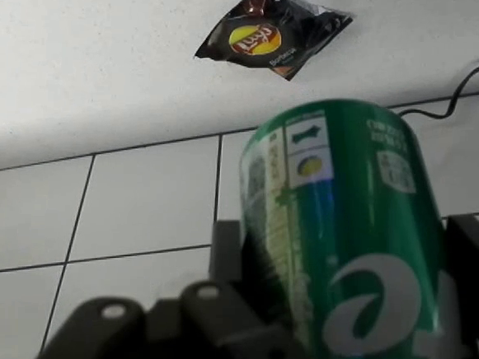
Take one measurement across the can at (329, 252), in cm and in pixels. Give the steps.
True span ≈ 4.8 cm
Endpoints: (257, 271), (441, 225)
Span in the image = sqrt((441 - 257)^2 + (271 - 225)^2) = 190 px
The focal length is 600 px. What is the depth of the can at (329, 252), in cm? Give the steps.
Depth = focal length * true span / span in the image = 600 * 4.8 / 190 = 15.2 cm
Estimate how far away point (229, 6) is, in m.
0.73
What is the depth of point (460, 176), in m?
0.74
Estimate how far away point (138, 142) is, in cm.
90.7
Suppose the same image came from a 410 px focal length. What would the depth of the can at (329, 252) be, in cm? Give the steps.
Depth = focal length * true span / span in the image = 410 * 4.8 / 190 = 10.4 cm
